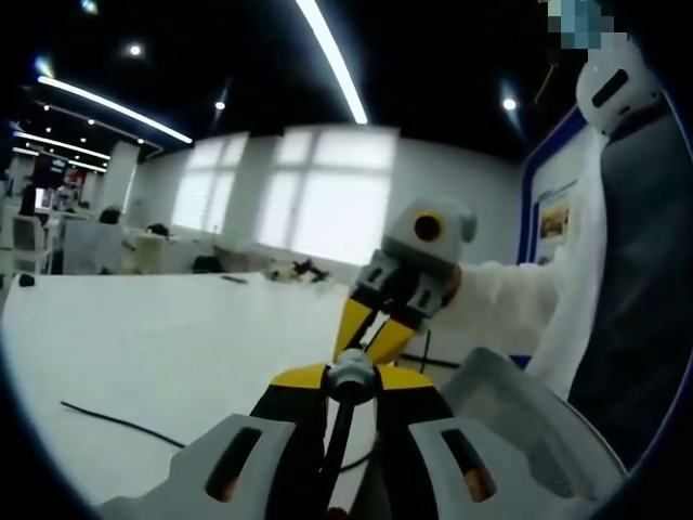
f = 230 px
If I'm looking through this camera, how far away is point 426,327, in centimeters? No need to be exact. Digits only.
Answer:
18
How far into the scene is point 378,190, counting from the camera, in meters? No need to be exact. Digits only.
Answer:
2.51
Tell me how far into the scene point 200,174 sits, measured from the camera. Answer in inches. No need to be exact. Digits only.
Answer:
121
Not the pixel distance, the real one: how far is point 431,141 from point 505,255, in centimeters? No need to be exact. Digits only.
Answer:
159
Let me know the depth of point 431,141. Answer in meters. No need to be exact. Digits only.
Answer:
2.37
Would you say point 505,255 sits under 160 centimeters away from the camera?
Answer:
No
